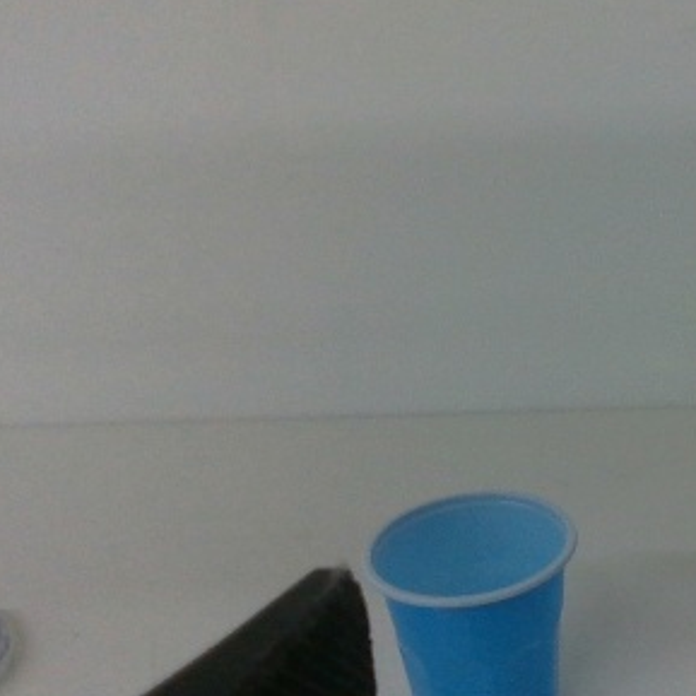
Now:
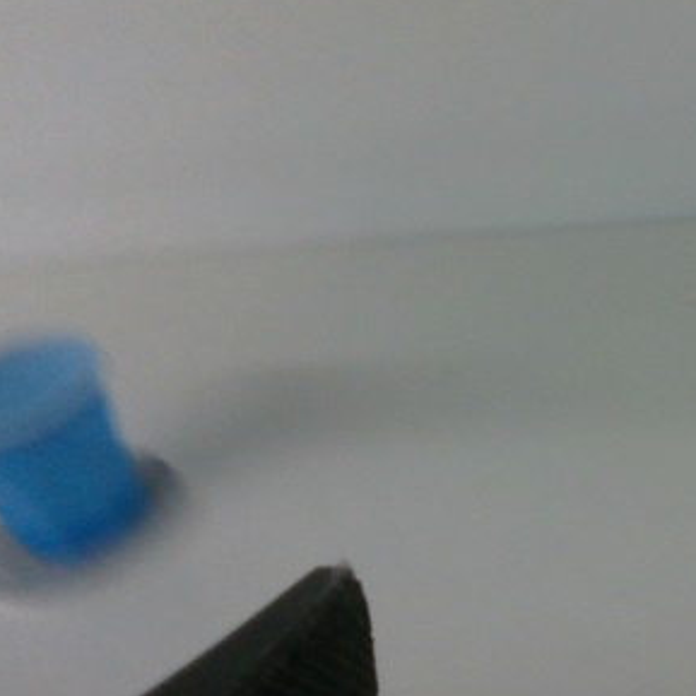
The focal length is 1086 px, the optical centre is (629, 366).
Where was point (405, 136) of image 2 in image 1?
[272, 322]
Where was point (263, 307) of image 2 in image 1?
[103, 481]
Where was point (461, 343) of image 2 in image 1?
[306, 517]
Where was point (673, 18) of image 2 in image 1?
[537, 227]
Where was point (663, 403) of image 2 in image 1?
hidden
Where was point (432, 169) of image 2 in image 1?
[296, 356]
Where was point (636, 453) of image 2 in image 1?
hidden
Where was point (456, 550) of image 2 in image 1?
out of view
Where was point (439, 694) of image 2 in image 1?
out of view
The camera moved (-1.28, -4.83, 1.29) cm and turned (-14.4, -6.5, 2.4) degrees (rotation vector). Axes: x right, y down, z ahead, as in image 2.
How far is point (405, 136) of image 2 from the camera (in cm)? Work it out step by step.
Same point in image 1: (272, 322)
Lens distortion: small
Without the rotation = (272, 322) rotated by (14.4, 6.5, -2.4) degrees = (386, 58)
Disparity in y = 58 − 136 = -78 px
Pixels from centre = 58 − 366 = -308 px
Depth = (focal length × move down − pixels from centre × move ahead) ÷ disparity = (1086 × (-4.83) − (-308) × 1.29) ÷ (-78) = (-5245.38 − (-397.32)) ÷ (-78) = -4848.06 ÷ (-78) = 62.2 cm
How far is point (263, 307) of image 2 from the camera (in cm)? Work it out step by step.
Same point in image 1: (103, 481)
Lens distortion: small
Without the rotation = (103, 481) rotated by (14.4, 6.5, -2.4) degrees = (246, 226)
Disparity in y = 226 − 307 = -81 px
Pixels from centre = 226 − 366 = -140 px
Depth = (focal length × move down − pixels from centre × move ahead) ÷ disparity = (1086 × (-4.83) − (-140) × 1.29) ÷ (-81) = (-5245.38 − (-180.6)) ÷ (-81) = -5064.78 ÷ (-81) = 62.5 cm
